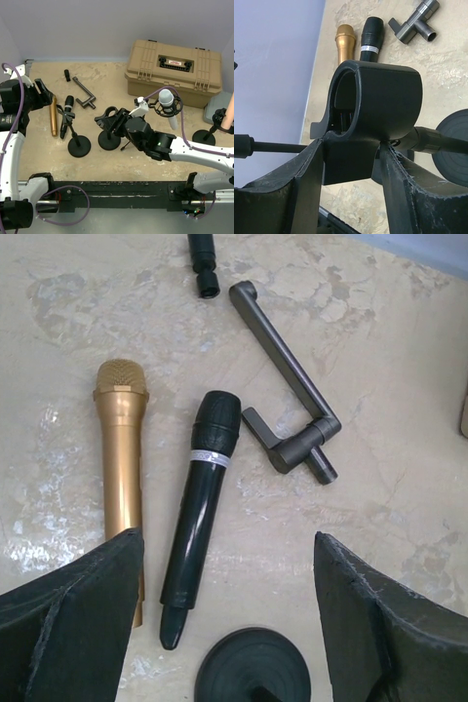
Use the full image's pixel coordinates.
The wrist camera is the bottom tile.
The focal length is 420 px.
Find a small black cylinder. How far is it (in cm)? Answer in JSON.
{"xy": [202, 263], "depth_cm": 44.0}
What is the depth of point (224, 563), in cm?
40.3
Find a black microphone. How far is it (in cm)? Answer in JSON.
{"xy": [200, 502], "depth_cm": 37.4}
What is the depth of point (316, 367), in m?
0.48
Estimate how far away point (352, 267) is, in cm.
53.0
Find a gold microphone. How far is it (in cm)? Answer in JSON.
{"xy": [122, 454], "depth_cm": 36.0}
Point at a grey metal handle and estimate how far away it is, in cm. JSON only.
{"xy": [290, 364], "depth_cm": 44.4}
